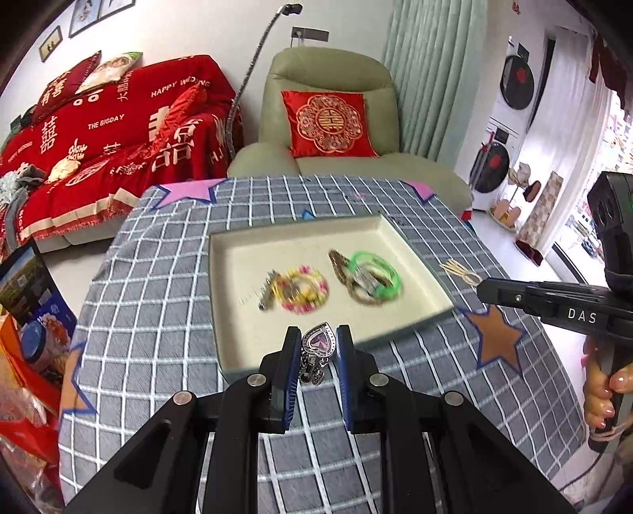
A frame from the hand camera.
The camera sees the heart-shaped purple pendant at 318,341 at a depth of 12.7cm.
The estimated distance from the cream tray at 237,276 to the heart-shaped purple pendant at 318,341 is 21.4cm.
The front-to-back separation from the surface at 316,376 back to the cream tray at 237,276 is 18.7cm.
